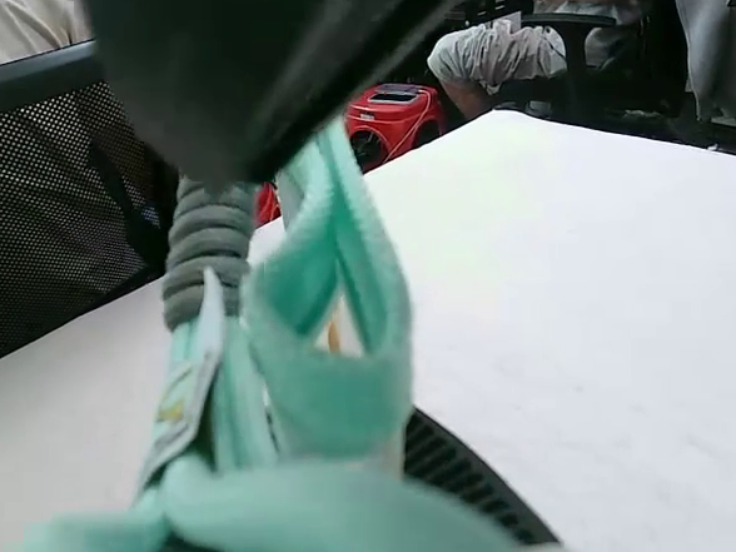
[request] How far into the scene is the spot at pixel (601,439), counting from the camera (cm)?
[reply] 28.8 centimeters
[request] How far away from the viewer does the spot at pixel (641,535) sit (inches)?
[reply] 9.8 inches
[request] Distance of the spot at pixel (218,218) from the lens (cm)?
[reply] 15.5 centimeters
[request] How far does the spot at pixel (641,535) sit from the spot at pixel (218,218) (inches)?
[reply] 8.9 inches
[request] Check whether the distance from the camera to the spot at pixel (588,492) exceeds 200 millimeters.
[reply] Yes
